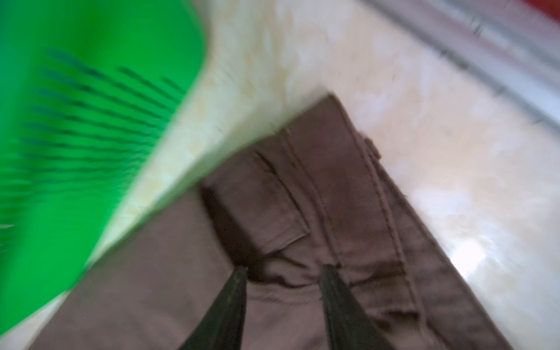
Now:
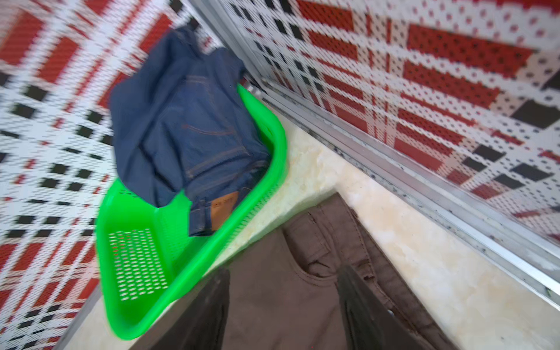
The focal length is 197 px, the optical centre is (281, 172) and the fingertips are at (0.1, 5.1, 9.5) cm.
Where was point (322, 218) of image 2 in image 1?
[291, 165]
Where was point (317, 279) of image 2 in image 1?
[281, 291]
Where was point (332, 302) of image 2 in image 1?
[313, 330]
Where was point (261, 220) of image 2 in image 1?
[168, 166]
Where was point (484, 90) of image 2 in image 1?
out of view
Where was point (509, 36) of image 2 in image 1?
out of view
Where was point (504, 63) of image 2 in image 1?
out of view
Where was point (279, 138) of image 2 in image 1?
out of view
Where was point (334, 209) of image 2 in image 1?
[322, 143]
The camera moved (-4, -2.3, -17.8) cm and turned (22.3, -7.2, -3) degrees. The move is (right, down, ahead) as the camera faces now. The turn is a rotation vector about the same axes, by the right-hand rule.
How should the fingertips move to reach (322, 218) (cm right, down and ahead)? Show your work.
In image 1: (291, 165)
Lens distortion: small, but non-square pixels can throw off triangulation
Depth by eye: about 28.3 cm
Right of the camera: about 6.0 cm
Down from the camera: about 6.2 cm
Offset = (right, down, depth) - fingertips = (6.0, 6.2, 28.3) - (0.1, 5.1, 9.5) = (5.9, 1.1, 18.8) cm
Is that point where the fingertips would close? no
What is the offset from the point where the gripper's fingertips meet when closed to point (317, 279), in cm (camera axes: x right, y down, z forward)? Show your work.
In image 1: (281, 291)
Lens distortion: small
Without the rotation = (281, 291) rotated by (-22.3, 7.2, 3) degrees = (300, 440)
Shift in y = 440 - 279 = 161 px
Pixels from centre = 440 - 172 = 268 px
Depth = (focal length * move down - pixels from centre * move ahead) / shift = (197 * (-2.3) - 268 * (-17.8)) / 161 = (-453.1 - (-4770.4)) / 161 = 4317.3 / 161 = 26.8 cm
Right of the camera: about 4.9 cm
Down from the camera: about 13.6 cm
Offset = (right, down, depth) - fingertips = (4.9, 13.6, 26.8) - (0.1, 5.1, 9.5) = (4.8, 8.5, 17.3) cm
Is that point where the fingertips would close? no
